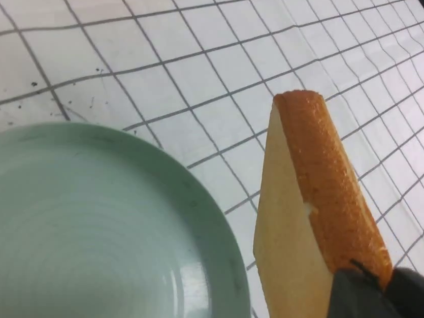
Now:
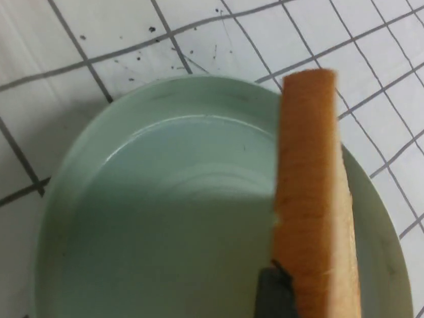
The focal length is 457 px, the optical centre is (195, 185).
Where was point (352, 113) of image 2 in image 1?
[221, 155]
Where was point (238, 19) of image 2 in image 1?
[118, 76]
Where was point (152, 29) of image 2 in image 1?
[34, 84]
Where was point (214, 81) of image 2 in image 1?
[84, 127]
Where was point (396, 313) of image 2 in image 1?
out of view
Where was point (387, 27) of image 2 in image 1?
[265, 83]
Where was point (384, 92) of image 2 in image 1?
[256, 137]
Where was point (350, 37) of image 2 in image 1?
[226, 92]
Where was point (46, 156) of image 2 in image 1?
out of view
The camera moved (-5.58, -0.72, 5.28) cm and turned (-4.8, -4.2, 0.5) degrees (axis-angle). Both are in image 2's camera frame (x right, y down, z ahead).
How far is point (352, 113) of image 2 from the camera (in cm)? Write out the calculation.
In image 1: (221, 155)
Lens distortion: small
With the camera's turn undone = (221, 155) rotated by (4.8, 4.2, -0.5) degrees = (255, 116)
Shift in x = 255 - 352 = -97 px
Pixels from centre = 255 - 195 = 60 px
Depth = (focal length * move right - pixels from centre * move ahead) / shift = (457 * (-5.58) - 60 * 5.28) / (-97) = (-2550.06 - 316.8) / (-97) = -2866.86 / (-97) = 29.6 cm
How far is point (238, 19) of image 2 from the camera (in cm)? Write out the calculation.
In image 1: (118, 76)
Lens distortion: small
With the camera's turn undone = (118, 76) rotated by (4.8, 4.2, -0.5) degrees = (150, 36)
Shift in x = 150 - 238 = -88 px
Pixels from centre = 150 - 195 = -45 px
Depth = (focal length * move right - pixels from centre * move ahead) / shift = (457 * (-5.58) - (-45) * 5.28) / (-88) = (-2550.06 - (-237.6)) / (-88) = -2312.46 / (-88) = 26.3 cm
